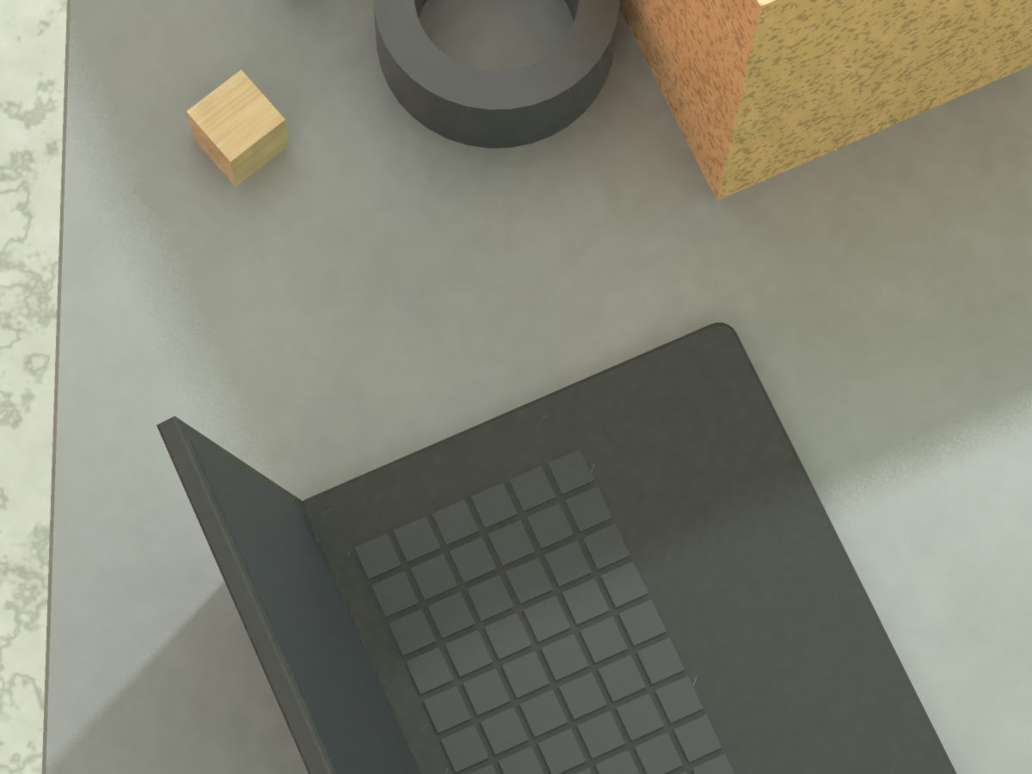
distance camera to the block at (238, 128) - 136 cm.
the surface at (800, 397) depth from viewpoint - 136 cm.
sensor-to-surface at (540, 404) distance - 135 cm.
viewer distance to the surface at (585, 11) - 136 cm.
the surface at (768, 306) depth estimate - 138 cm.
depth reading for the surface at (376, 499) - 133 cm.
